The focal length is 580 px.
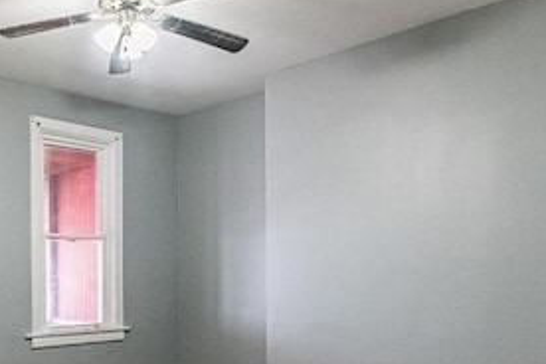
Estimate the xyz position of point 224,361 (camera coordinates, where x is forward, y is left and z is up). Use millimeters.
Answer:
(5181, 453, -1659)

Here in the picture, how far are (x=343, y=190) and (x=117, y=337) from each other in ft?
7.75

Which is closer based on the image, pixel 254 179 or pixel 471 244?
pixel 471 244

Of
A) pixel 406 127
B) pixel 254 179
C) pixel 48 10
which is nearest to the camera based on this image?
pixel 48 10

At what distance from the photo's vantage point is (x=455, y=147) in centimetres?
389

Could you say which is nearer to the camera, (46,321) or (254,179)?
(46,321)

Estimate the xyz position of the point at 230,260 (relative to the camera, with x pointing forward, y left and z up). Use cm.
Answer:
(528, 41, -72)

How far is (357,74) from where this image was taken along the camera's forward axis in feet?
14.3

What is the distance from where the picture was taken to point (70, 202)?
504 cm

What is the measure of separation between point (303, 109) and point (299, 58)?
37 cm

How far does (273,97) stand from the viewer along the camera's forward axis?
15.6 ft

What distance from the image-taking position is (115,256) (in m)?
5.07

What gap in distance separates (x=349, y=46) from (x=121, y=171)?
221cm

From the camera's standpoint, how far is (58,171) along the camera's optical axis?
500cm

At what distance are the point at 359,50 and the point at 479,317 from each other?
1.96m

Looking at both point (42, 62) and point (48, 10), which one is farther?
point (42, 62)

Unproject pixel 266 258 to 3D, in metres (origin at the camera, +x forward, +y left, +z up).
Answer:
(4.92, 0.08, -0.65)

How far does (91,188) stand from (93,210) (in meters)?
0.21

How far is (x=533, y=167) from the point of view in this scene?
360 centimetres

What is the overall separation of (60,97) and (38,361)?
2.23 metres

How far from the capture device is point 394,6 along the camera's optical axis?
376cm

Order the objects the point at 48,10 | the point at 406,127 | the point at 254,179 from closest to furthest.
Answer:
the point at 48,10 → the point at 406,127 → the point at 254,179

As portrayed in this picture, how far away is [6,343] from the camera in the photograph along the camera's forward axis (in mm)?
4092
